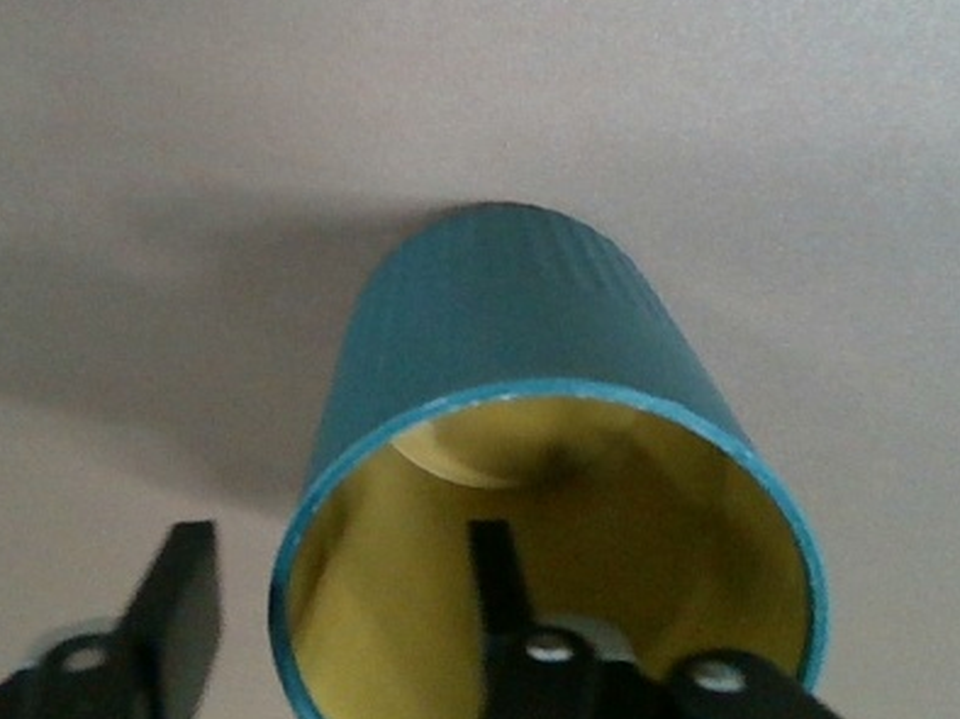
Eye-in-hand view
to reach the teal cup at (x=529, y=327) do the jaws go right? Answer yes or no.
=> yes
